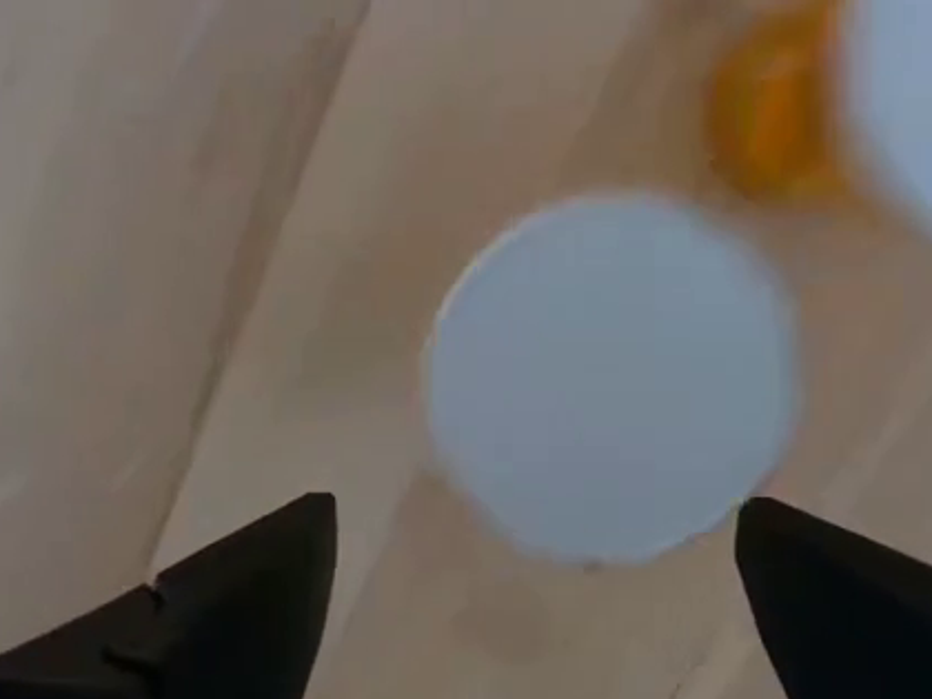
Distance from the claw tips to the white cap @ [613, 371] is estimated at 3 centimetres.
